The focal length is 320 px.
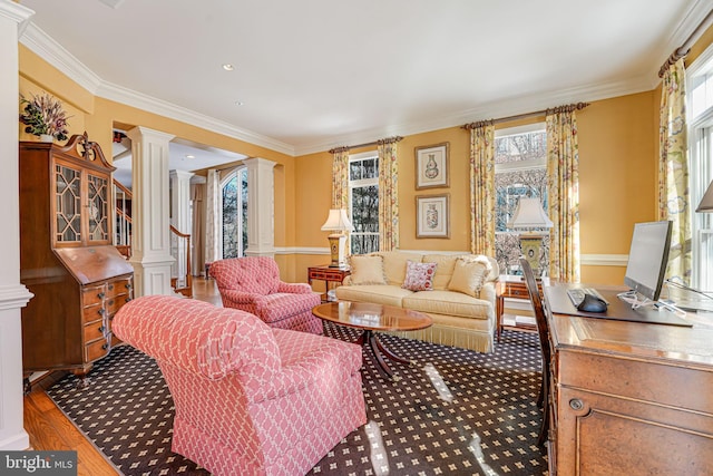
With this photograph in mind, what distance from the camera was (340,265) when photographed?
514cm

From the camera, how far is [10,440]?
172 cm

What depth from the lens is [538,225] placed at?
3.48 meters

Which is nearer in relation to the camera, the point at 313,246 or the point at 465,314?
the point at 465,314

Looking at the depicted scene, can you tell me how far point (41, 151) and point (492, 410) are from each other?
388cm

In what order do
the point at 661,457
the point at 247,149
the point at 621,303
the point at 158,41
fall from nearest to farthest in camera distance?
the point at 661,457, the point at 621,303, the point at 158,41, the point at 247,149

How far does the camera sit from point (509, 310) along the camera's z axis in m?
4.32

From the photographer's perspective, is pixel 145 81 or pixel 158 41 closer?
pixel 158 41

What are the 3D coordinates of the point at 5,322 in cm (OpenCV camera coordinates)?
(-190, 46, 173)

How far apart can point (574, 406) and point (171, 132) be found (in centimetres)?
498

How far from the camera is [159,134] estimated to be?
4141mm

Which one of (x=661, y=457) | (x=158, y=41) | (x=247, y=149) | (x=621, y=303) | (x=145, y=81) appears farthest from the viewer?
(x=247, y=149)

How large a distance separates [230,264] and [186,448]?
2166mm

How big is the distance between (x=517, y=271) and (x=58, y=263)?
490cm

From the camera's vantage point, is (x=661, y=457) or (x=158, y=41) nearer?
(x=661, y=457)

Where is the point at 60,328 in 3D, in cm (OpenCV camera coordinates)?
(-237, 72, 256)

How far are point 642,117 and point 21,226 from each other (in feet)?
19.6

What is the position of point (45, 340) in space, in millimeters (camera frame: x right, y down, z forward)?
(-2464, 811, 2525)

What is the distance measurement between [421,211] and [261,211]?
282 cm

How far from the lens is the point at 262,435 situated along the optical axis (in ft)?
4.50

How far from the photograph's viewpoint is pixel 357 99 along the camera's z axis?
4094mm

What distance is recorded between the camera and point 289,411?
4.88ft

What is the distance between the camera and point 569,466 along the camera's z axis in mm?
1144
